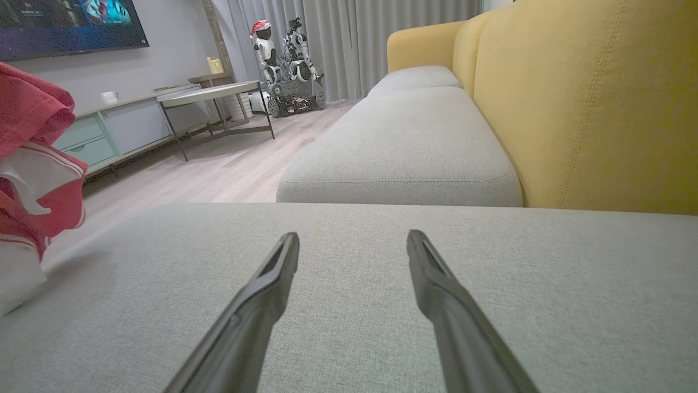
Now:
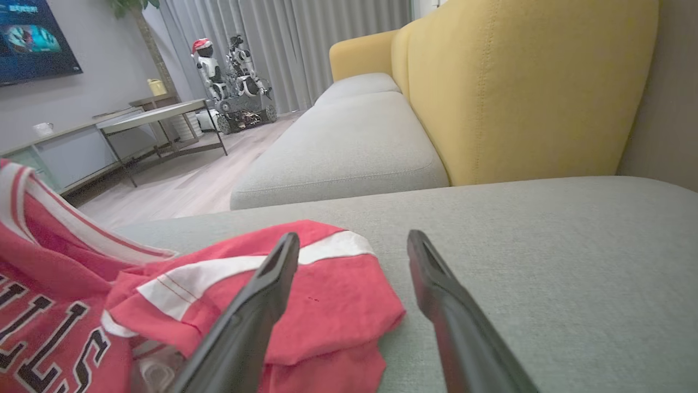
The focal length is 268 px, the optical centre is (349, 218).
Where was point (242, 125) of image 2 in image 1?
[291, 110]
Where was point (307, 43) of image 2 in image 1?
[364, 30]
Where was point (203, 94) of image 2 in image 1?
[257, 76]
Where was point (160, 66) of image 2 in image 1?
[219, 45]
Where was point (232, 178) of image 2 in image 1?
[277, 162]
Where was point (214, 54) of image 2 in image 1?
[272, 36]
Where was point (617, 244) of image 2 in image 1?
out of view
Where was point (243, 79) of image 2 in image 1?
[297, 64]
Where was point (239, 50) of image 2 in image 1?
[296, 34]
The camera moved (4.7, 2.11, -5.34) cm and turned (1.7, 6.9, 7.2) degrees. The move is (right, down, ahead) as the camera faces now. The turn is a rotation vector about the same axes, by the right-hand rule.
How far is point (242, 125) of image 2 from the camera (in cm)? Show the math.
Match in image 1: (291, 110)
Lens distortion: small
Corrected for the turn = (291, 110) rotated by (-1.7, -6.9, -7.2) degrees = (244, 126)
Parallax in x = 244 - 242 = 2 px, too small to triangulate
Depth ≈ 320.3 cm
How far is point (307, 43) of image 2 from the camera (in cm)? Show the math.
Match in image 1: (364, 30)
Lens distortion: small
Corrected for the turn = (364, 30) rotated by (-1.7, -6.9, -7.2) degrees = (309, 42)
Parallax in x = 309 - 307 = 2 px, too small to triangulate
Depth ≈ 334.7 cm
